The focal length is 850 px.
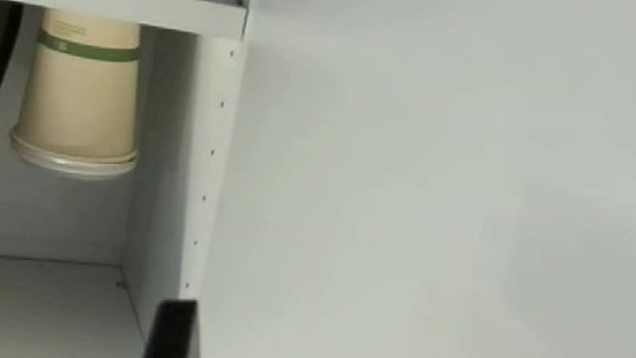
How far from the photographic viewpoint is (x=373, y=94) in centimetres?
32.3

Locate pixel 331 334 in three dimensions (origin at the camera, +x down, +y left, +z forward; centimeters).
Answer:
(6.3, -0.5, 33.9)

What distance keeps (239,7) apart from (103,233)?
1.129ft

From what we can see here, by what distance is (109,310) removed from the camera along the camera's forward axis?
70.4cm

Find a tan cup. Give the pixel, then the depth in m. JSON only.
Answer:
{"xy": [83, 91], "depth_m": 0.555}

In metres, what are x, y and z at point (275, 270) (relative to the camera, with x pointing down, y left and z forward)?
(0.045, 0.021, 0.411)

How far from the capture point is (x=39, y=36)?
1.830 feet

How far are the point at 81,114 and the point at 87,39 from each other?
5.0 centimetres

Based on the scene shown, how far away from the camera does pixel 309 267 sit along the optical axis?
368 millimetres

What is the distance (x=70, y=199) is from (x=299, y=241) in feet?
1.398

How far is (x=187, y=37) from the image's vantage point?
624mm

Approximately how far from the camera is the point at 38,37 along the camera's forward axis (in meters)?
0.563

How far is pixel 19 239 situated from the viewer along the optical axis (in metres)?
0.746

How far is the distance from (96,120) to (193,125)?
0.068 metres

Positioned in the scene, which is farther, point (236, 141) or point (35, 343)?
point (35, 343)

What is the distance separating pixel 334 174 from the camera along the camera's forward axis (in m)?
0.353
